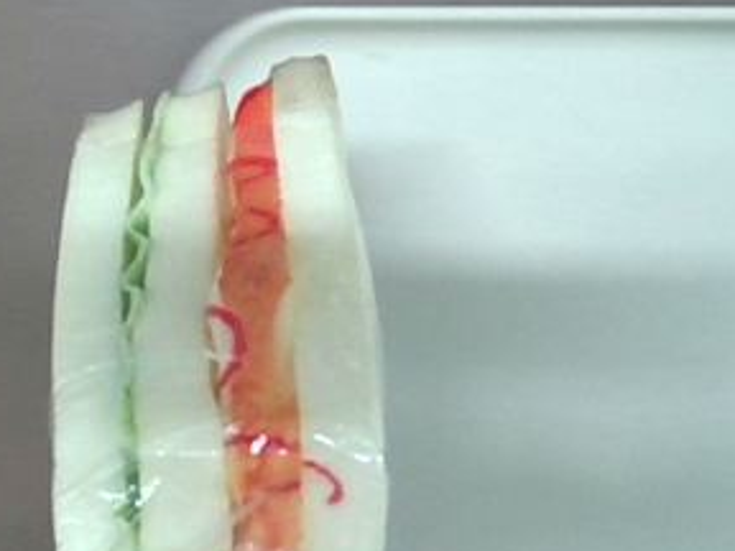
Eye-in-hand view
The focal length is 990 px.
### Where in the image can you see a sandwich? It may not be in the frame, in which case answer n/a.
column 215, row 470

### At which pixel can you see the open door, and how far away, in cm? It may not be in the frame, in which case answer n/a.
n/a

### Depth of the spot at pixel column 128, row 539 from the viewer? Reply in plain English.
It's roughly 13 cm from the lens.

